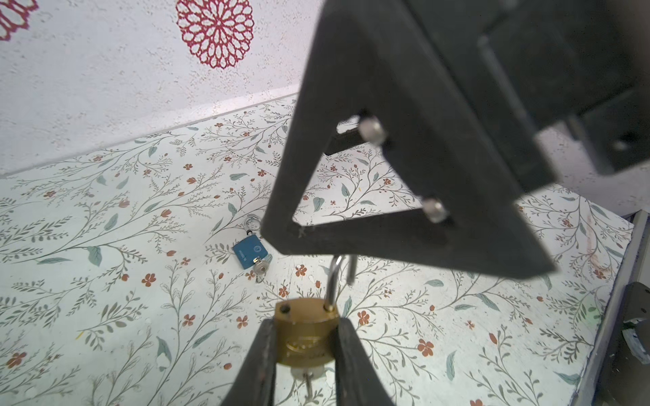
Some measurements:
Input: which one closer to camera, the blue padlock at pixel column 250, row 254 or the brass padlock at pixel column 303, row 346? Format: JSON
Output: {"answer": "brass padlock"}
